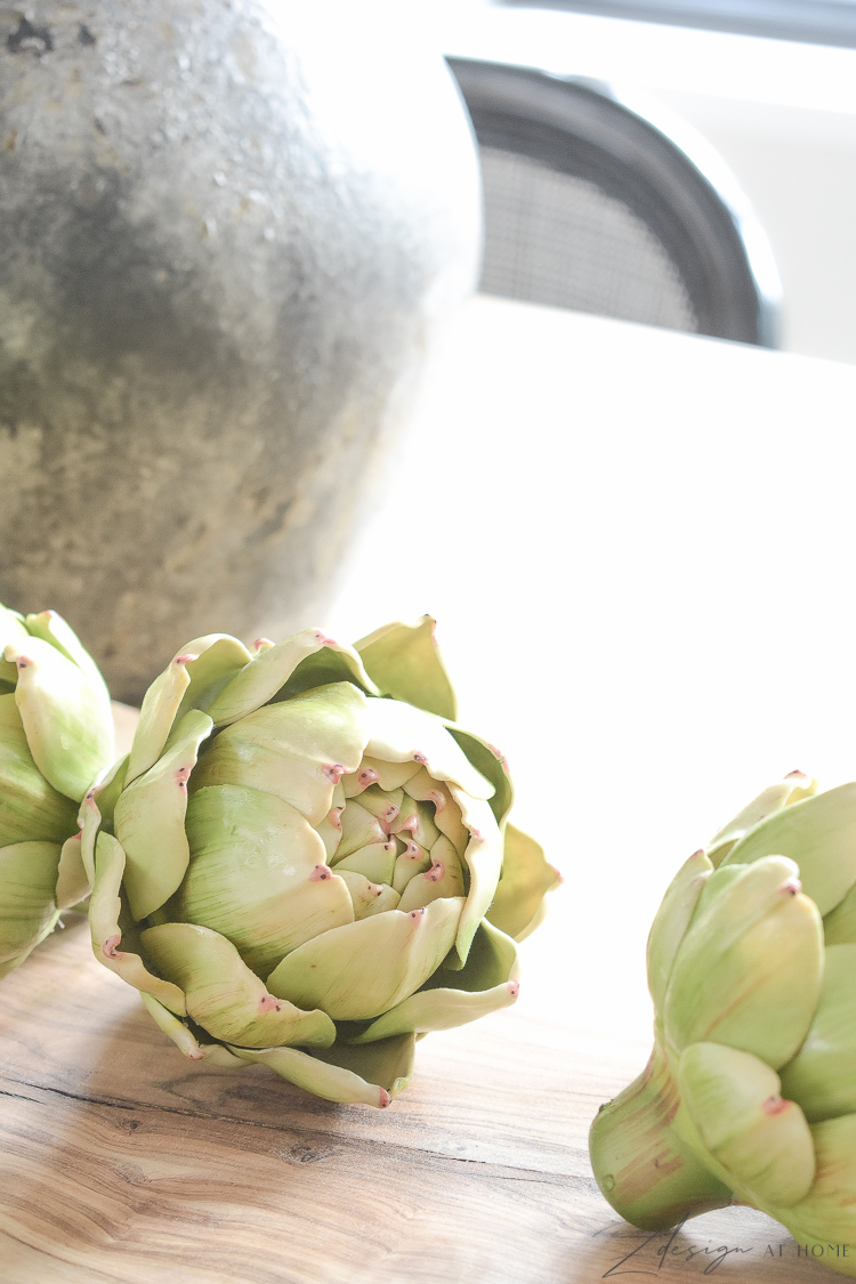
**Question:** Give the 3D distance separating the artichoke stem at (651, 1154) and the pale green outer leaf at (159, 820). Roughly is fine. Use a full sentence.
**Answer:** The Euclidean distance from the artichoke stem at (651, 1154) to the pale green outer leaf at (159, 820) measures 13 cm.

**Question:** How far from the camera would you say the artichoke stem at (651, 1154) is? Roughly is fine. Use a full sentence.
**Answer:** Measured from the camera, the artichoke stem at (651, 1154) is 44 cm away.

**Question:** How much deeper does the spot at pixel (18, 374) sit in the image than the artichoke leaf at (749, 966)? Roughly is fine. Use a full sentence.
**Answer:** The depth gap between the artichoke leaf at (749, 966) and the farther spot at pixel (18, 374) is 18 cm.

